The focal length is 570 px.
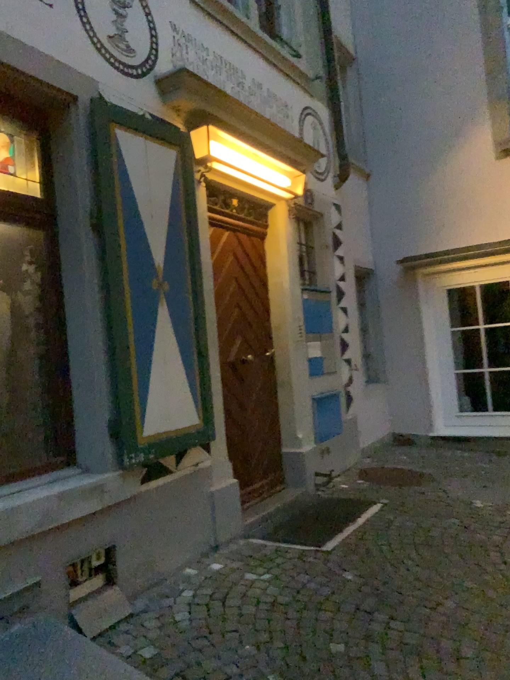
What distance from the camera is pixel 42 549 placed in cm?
245

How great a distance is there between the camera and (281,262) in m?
4.84

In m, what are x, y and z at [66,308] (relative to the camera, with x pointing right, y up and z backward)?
(-0.98, 0.13, -2.96)

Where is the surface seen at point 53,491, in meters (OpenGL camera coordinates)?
(-0.90, -0.71, -2.53)

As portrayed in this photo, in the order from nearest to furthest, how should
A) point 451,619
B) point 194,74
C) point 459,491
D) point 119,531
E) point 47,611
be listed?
point 47,611 → point 451,619 → point 119,531 → point 194,74 → point 459,491

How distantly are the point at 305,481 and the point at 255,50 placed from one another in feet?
11.7

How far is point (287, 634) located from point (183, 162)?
8.56ft

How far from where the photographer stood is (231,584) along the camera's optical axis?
3014mm

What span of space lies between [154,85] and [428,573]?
319cm

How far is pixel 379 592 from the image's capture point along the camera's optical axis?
2877 millimetres

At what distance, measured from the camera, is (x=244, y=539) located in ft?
11.9

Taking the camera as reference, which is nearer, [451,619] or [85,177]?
[451,619]

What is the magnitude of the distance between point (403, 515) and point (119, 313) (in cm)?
244

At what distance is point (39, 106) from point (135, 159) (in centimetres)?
53

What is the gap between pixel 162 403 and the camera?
10.2 ft

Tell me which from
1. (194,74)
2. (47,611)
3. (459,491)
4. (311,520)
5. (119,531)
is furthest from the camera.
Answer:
(459,491)

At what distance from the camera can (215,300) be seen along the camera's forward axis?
13.3ft

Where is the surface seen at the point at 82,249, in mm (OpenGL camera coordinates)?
(-889, 430, -2928)

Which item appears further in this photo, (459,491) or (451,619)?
(459,491)

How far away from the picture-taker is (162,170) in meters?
3.26

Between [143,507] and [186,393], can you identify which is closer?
[143,507]

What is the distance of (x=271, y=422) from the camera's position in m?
4.68

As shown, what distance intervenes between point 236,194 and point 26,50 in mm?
2048
